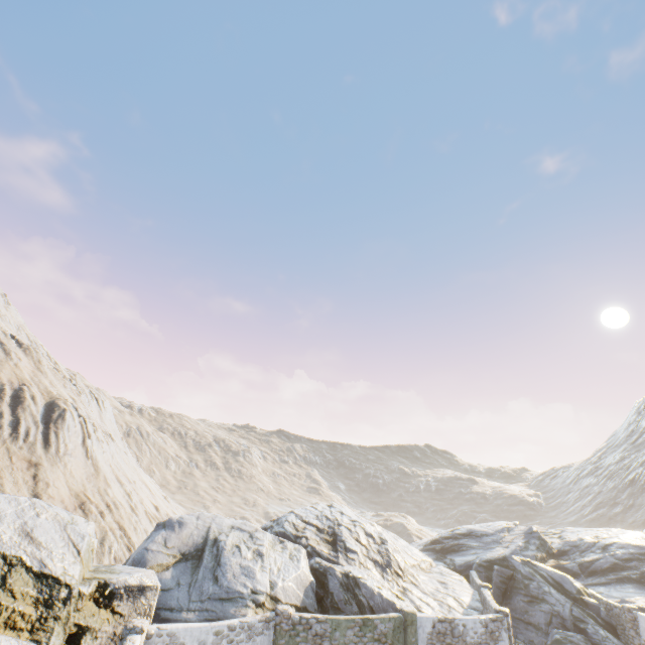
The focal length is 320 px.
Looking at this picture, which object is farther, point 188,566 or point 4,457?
point 4,457

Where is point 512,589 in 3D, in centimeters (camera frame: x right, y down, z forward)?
(1464, 2055, 2486)

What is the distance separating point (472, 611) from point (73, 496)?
3296 cm

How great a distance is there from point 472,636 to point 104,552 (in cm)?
2686

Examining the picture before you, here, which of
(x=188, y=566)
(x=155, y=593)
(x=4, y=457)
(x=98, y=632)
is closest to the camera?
(x=98, y=632)

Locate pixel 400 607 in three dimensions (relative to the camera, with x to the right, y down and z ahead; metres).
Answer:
(3.89, 14.19, 16.08)

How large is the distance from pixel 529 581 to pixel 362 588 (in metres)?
15.7

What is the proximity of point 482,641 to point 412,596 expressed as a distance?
5417mm

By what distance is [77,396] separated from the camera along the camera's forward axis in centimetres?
4519

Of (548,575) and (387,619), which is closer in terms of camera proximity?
(387,619)

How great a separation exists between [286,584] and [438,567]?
1907cm

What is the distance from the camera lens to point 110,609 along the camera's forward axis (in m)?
12.0

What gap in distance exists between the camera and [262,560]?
17.5 m

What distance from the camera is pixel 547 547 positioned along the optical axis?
31.7 m

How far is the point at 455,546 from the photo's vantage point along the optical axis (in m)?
33.8

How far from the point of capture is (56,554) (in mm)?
11758

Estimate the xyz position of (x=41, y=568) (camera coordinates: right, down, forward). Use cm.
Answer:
(-942, 827, 1083)

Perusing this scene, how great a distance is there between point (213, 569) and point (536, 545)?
31.2 meters

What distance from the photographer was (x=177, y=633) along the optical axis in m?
12.1

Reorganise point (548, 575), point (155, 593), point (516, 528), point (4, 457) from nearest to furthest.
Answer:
1. point (155, 593)
2. point (548, 575)
3. point (4, 457)
4. point (516, 528)

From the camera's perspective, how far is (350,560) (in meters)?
22.1

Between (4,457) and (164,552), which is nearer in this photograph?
(164,552)

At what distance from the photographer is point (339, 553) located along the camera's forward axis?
2238 centimetres
